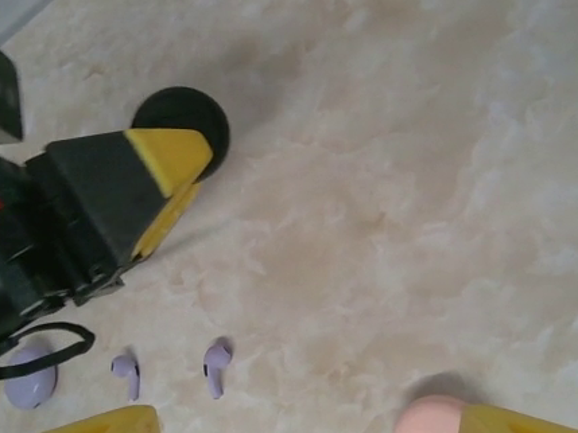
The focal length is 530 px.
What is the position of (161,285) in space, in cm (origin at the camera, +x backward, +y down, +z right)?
(-38.2, 5.0, -9.2)

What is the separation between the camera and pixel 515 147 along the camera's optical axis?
0.875ft

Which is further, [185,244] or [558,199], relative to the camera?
[185,244]

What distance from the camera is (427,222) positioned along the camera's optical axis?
284 mm

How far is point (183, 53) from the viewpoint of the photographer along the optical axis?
41.6cm

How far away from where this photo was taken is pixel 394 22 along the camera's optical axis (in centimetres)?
31.9

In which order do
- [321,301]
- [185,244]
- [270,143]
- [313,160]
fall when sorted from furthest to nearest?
[185,244] → [270,143] → [313,160] → [321,301]

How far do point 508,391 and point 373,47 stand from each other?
0.209 meters

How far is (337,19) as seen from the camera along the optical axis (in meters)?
0.342

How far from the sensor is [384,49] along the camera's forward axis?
31.9 centimetres

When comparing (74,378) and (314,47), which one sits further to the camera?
(74,378)

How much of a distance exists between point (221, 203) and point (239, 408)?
13.5 cm

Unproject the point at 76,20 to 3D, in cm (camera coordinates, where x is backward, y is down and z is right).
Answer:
(-50.7, -18.4, -20.0)

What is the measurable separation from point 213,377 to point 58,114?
0.301 meters

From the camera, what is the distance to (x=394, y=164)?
30.1 centimetres

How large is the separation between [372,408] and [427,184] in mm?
125

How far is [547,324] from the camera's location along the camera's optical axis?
0.242 metres

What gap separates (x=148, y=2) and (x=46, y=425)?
35.7 cm

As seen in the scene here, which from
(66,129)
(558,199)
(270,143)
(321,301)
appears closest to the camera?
(558,199)

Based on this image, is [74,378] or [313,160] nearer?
[313,160]

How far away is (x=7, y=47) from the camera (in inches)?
22.32

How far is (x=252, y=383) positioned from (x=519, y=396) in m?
0.155

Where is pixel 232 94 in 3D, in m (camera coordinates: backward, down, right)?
(-0.380, -0.086, -0.040)
